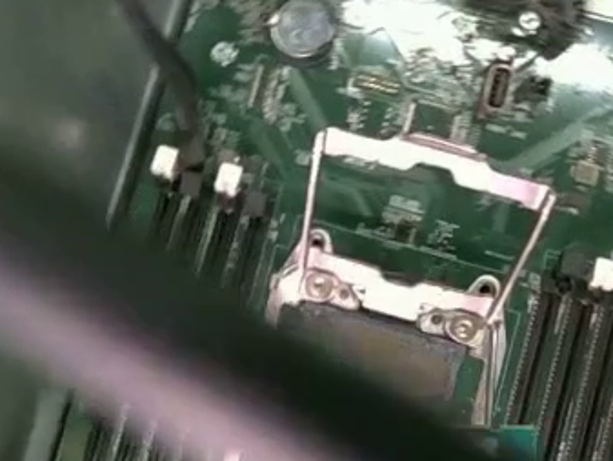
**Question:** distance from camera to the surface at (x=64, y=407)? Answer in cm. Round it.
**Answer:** about 24 centimeters

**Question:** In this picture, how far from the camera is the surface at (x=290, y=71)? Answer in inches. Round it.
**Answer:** about 9 inches

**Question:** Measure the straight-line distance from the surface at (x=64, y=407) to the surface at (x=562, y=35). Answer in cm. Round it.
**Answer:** about 20 centimeters

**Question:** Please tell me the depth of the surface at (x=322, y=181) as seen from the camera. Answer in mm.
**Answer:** about 233 millimeters

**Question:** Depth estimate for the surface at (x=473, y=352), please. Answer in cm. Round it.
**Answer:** about 22 centimeters

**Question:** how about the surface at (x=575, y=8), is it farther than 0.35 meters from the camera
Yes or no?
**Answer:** no

